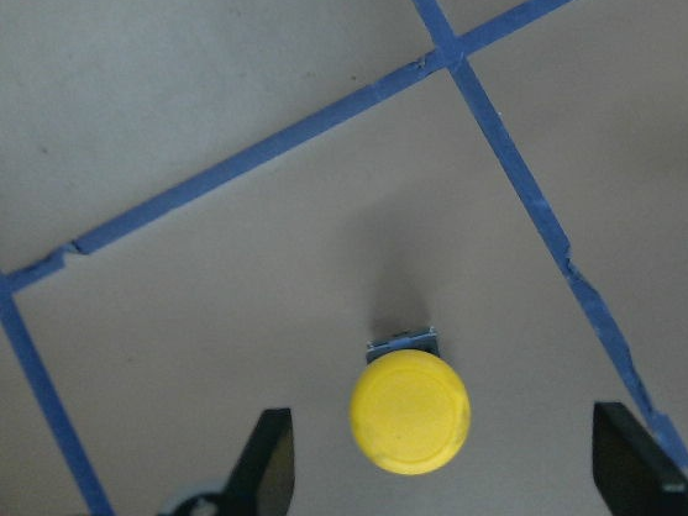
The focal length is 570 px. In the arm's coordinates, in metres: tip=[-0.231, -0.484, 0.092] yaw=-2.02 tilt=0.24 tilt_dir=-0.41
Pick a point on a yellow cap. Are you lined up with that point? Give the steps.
Yellow cap: pixel (410, 401)
Where the gripper would land: (436, 410)
Offset right in the image ~ -0.008 m
Offset up in the image ~ 0.003 m
Image right, in the arm's axes = (cos(yaw), sin(yaw)) = (cos(-2.02), sin(-2.02)) = (-0.434, -0.901)
Image up, in the arm's axes = (-sin(yaw), cos(yaw)) = (0.901, -0.434)
Move = offset right * image right + offset up * image up = -0.008 * (-0.434, -0.901) + 0.003 * (0.901, -0.434) = (0.006, 0.006) m
New position = tip + move = (-0.231, -0.484) + (0.006, 0.006) = (-0.225, -0.478) m
Length of the move = sqrt(0.006**2 + 0.006**2) = 0.008 m
Lined up (within 0.02 m)? 0.008 < 0.02, so yes
